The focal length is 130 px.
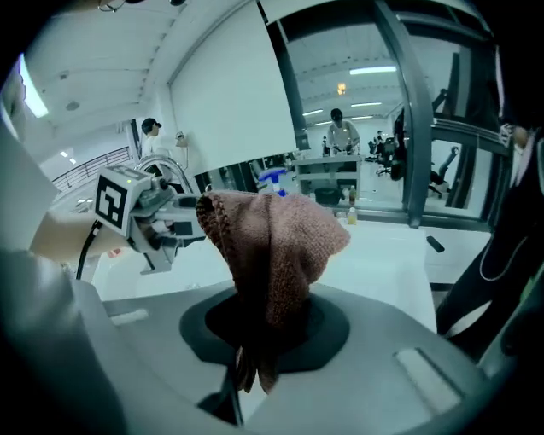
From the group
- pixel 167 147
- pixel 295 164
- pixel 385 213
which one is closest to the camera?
pixel 385 213

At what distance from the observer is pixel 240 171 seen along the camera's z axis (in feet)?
4.68

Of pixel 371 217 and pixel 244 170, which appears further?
pixel 244 170

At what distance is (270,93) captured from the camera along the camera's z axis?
2.375 ft

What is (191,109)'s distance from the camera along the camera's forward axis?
1139 millimetres

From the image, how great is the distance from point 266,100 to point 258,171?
1.35 m

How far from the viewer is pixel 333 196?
1197mm

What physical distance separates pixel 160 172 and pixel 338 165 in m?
2.27

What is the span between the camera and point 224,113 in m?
0.99

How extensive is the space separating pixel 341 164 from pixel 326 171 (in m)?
0.25

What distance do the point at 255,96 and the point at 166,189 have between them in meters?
1.11

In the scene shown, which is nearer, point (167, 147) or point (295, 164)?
point (167, 147)

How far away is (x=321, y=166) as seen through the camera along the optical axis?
1847 mm

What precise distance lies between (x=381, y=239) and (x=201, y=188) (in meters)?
2.38

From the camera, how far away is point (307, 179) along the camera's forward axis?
2.27 m

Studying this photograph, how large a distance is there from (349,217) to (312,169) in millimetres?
1464

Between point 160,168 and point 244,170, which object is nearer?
point 160,168

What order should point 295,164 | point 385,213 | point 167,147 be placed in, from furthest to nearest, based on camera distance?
point 295,164 → point 167,147 → point 385,213

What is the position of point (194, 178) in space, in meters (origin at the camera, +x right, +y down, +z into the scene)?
(-1.273, -0.629, 1.860)

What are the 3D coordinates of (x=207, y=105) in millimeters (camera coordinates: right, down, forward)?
(-690, -1201, 1012)

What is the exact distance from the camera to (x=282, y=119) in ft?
2.65

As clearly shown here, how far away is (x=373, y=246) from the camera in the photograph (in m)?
0.63

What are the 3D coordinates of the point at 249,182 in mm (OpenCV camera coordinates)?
(-280, -446, 1564)
